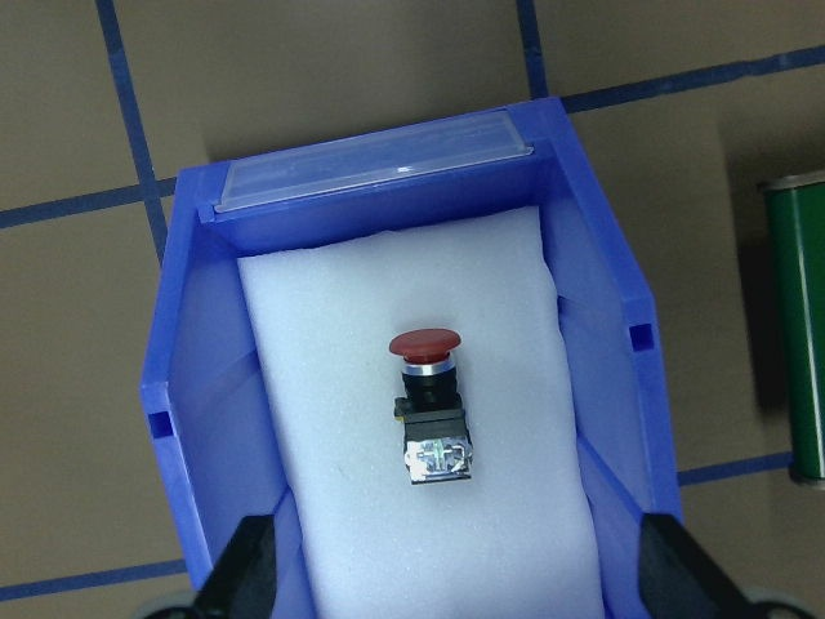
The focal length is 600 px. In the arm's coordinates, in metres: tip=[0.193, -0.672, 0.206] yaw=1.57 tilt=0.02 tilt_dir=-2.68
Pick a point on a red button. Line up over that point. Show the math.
Red button: at (422, 347)
Spot straight below the gripper: (445, 394)
Error right in the image ≈ -0.011 m
Error up in the image ≈ 0.027 m
Image right, in the arm's axes = (cos(yaw), sin(yaw)) = (cos(1.57), sin(1.57)) = (0.001, 1.000)
Image up, in the arm's axes = (-sin(yaw), cos(yaw)) = (-1.000, 0.001)
Move = error right * image right + error up * image up = -0.011 * (0.001, 1.000) + 0.027 * (-1.000, 0.001) = (-0.027, -0.011) m
Goal = tip + move = (0.193, -0.672) + (-0.027, -0.011) = (0.166, -0.683) m
Length of the move = sqrt((-0.027)^2 + (-0.011)^2) = 0.029 m
Lined up to begin with (within 0.02 m)? 0.029 >= 0.02, so no
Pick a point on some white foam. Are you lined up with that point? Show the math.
White foam: at (496, 544)
Spot straight below the gripper: (445, 394)
Error right in the image ≈ 0.030 m
Error up in the image ≈ -0.097 m
Image right, in the arm's axes = (cos(yaw), sin(yaw)) = (cos(1.57), sin(1.57)) = (0.001, 1.000)
Image up, in the arm's axes = (-sin(yaw), cos(yaw)) = (-1.000, 0.001)
Move = error right * image right + error up * image up = 0.030 * (0.001, 1.000) + (-0.097) * (-1.000, 0.001) = (0.097, 0.030) m
Goal = tip + move = (0.193, -0.672) + (0.097, 0.030) = (0.290, -0.642) m
Length of the move = sqrt(0.097^2 + 0.030^2) = 0.102 m
Lined up (within 0.02 m)? 0.102 >= 0.02, so no
